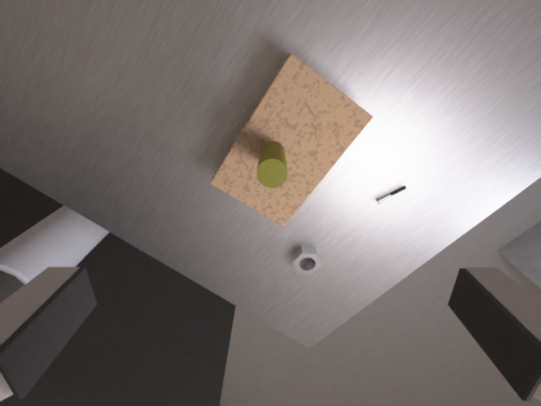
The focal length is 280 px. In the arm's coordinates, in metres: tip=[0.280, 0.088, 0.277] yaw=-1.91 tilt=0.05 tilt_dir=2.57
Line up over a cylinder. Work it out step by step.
Cylinder: pixel (272, 165)
Going straight down, the gripper lands at: (274, 132)
Error right in the image ≈ -0.001 m
Error up in the image ≈ -0.013 m
Image right, in the arm's axes = (cos(yaw), sin(yaw)) = (cos(-1.91), sin(-1.91)) = (-0.333, -0.943)
Image up, in the arm's axes = (-sin(yaw), cos(yaw)) = (0.943, -0.333)
Move = error right · image right + error up · image up = -0.001 · (-0.333, -0.943) + (-0.013) · (0.943, -0.333) = (-0.012, 0.005) m
Goal = tip + move = (0.280, 0.088) + (-0.012, 0.005) = (0.268, 0.093) m
Length of the move = √((-0.012)² + 0.005²) = 0.013 m
Lined up before the move (within 0.02 m)? 0.013 < 0.02, so yes
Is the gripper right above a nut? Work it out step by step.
Nut: pixel (308, 265)
Going straight down, the gripper lands at: (274, 132)
Error right in the image ≈ 0.045 m
Error up in the image ≈ -0.179 m
Image right, in the arm's axes = (cos(yaw), sin(yaw)) = (cos(-1.91), sin(-1.91)) = (-0.333, -0.943)
Image up, in the arm's axes = (-sin(yaw), cos(yaw)) = (0.943, -0.333)
Move = error right · image right + error up · image up = 0.045 · (-0.333, -0.943) + (-0.179) · (0.943, -0.333) = (-0.184, 0.017) m
Goal = tip + move = (0.280, 0.088) + (-0.184, 0.017) = (0.096, 0.105) m
Length of the move = √((-0.184)² + 0.017²) = 0.185 m
Lined up (within 0.02 m)? 0.185 ≥ 0.02, so no
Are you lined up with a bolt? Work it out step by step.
Bolt: pixel (390, 194)
Going straight down, the gripper lands at: (274, 132)
Error right in the image ≈ 0.134 m
Error up in the image ≈ -0.078 m
Image right, in the arm's axes = (cos(yaw), sin(yaw)) = (cos(-1.91), sin(-1.91)) = (-0.333, -0.943)
Image up, in the arm's axes = (-sin(yaw), cos(yaw)) = (0.943, -0.333)
Move = error right · image right + error up · image up = 0.134 · (-0.333, -0.943) + (-0.078) · (0.943, -0.333) = (-0.118, -0.100) m
Goal = tip + move = (0.280, 0.088) + (-0.118, -0.100) = (0.162, -0.012) m
Length of the move = √((-0.118)² + (-0.100)²) = 0.155 m
Lined up (within 0.02 m)? 0.155 ≥ 0.02, so no
